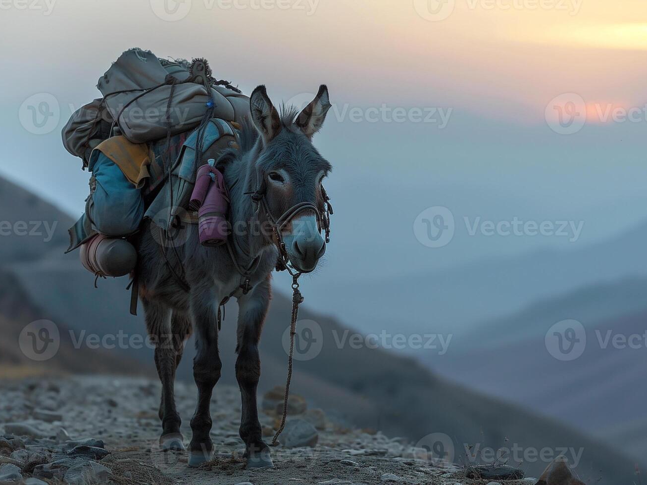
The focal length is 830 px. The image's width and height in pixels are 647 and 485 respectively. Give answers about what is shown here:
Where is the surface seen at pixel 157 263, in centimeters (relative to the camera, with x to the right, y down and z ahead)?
(-165, 21, 821)

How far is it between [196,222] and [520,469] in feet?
11.7

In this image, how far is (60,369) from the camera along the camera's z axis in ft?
66.6

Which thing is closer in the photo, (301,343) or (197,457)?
(197,457)

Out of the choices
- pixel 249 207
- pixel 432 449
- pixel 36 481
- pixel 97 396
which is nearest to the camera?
pixel 36 481

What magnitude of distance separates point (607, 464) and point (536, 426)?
12.9 ft

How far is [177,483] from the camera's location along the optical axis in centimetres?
668

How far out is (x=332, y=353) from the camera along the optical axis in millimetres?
18452

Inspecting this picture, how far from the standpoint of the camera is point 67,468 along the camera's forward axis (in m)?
6.20

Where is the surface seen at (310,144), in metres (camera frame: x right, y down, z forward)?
(-0.11, -0.80, 6.76)

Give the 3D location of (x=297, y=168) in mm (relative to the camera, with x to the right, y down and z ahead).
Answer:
(-206, -582, 6504)

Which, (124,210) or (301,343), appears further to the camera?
(301,343)

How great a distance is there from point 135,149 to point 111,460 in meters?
3.13

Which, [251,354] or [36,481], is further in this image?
[251,354]

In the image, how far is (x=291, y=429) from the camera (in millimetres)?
9288

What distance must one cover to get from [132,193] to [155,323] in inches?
70.2

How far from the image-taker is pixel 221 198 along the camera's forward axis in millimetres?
7242

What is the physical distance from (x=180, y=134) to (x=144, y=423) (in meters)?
5.17

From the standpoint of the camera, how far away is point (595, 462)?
8.92 meters

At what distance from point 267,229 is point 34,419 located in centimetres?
648

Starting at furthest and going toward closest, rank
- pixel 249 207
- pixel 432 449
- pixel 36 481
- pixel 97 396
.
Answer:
1. pixel 97 396
2. pixel 432 449
3. pixel 249 207
4. pixel 36 481

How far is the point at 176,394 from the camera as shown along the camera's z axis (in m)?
15.8

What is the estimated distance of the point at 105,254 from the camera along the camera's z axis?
27.0 feet
